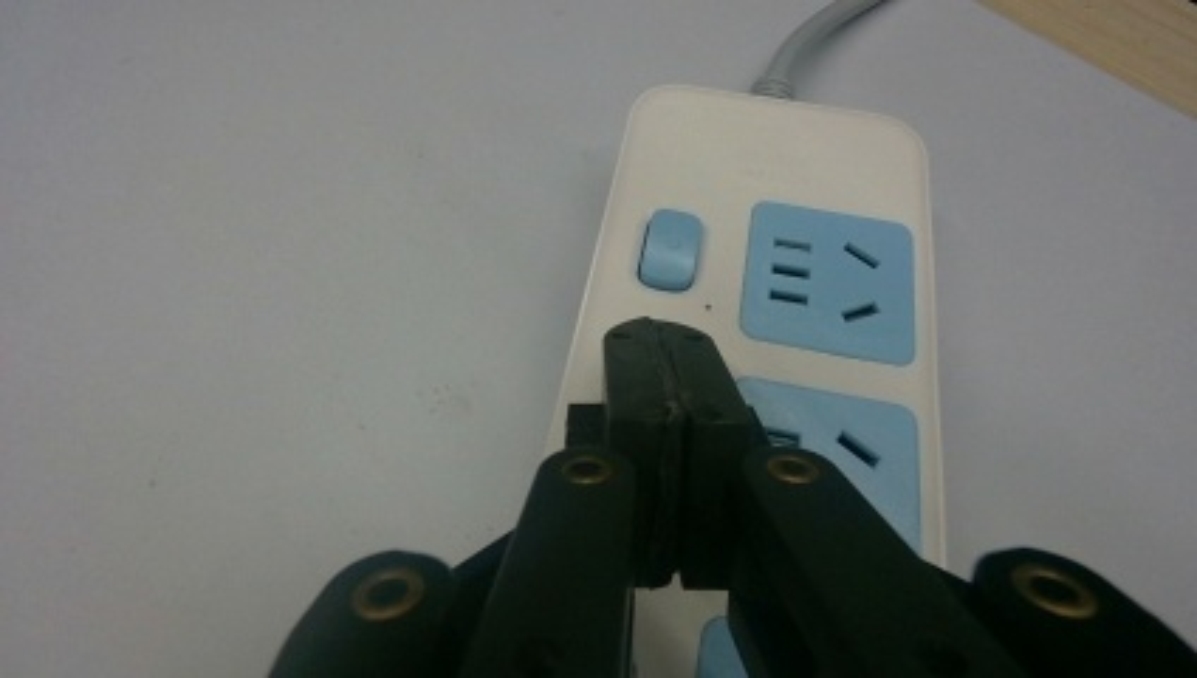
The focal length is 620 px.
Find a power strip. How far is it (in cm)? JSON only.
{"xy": [763, 247], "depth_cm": 12.6}
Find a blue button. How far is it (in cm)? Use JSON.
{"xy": [676, 227], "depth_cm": 12.7}
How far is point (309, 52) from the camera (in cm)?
19.9
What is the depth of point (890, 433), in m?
0.108
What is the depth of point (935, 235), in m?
0.164
